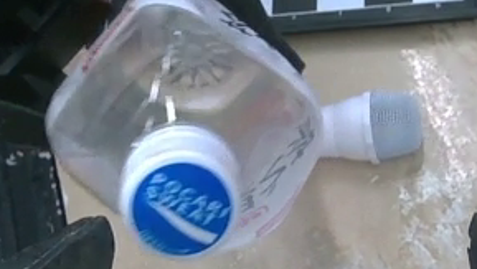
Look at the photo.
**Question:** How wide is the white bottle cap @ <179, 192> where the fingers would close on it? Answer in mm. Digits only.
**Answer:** 27

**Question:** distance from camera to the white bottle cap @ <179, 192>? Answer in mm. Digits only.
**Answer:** 152

